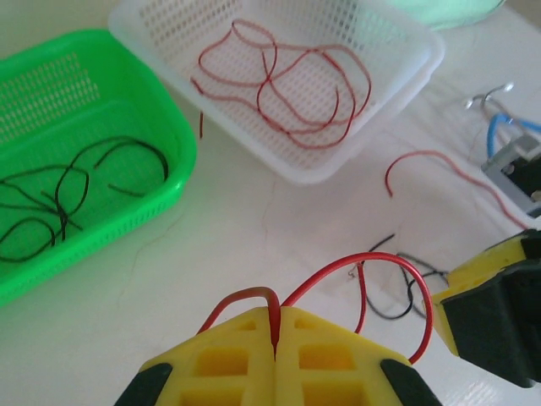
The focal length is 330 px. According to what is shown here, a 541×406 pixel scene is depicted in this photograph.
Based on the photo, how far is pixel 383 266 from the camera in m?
0.390

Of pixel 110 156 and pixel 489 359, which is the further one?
pixel 110 156

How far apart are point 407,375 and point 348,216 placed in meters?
0.363

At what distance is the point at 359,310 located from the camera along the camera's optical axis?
0.370 meters

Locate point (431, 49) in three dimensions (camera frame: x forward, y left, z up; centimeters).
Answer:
(38.4, -18.7, 17.8)

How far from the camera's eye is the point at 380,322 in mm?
367

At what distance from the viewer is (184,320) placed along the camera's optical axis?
0.369 m

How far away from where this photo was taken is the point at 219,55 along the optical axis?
0.508 metres

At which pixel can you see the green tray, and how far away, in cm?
(172, 135), 37.1 cm

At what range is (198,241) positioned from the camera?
0.404m

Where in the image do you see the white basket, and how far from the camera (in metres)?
(406, 80), 0.378 metres

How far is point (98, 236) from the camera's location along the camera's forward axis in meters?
0.310

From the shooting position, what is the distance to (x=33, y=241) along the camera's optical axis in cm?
39.8

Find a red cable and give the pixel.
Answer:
(385, 255)

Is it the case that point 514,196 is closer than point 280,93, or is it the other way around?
point 514,196

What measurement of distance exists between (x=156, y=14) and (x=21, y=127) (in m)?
0.235

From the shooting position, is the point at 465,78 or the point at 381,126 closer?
the point at 381,126

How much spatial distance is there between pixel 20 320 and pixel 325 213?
37.3cm

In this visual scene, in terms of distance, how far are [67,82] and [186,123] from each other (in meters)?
0.207

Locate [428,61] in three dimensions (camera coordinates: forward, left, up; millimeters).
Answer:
(377, -180, 161)
